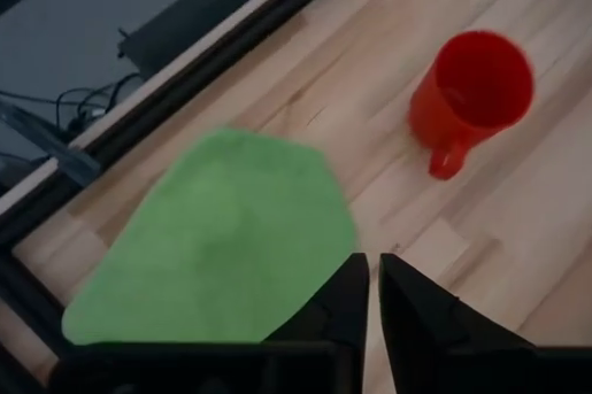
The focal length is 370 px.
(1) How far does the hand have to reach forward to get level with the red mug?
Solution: 0.292 m
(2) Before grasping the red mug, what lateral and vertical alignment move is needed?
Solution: 0.116 m to the right, then 0.033 m up
